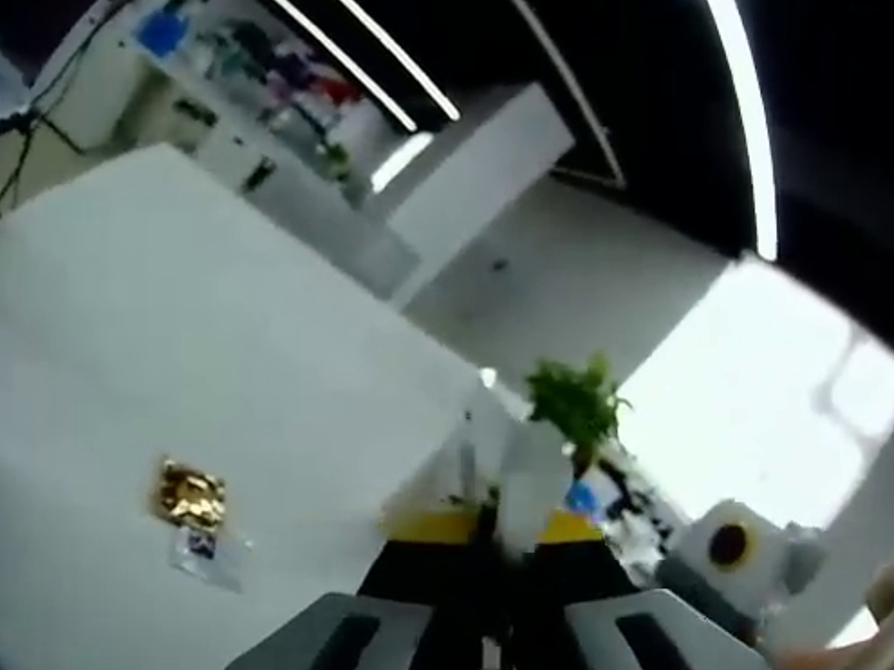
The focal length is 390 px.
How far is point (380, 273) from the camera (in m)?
2.047
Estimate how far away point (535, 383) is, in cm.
117.8
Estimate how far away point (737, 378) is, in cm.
207.2
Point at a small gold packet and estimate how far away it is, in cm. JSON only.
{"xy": [190, 495], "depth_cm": 22.8}
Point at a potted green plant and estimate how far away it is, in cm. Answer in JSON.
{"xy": [580, 401], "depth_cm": 112.2}
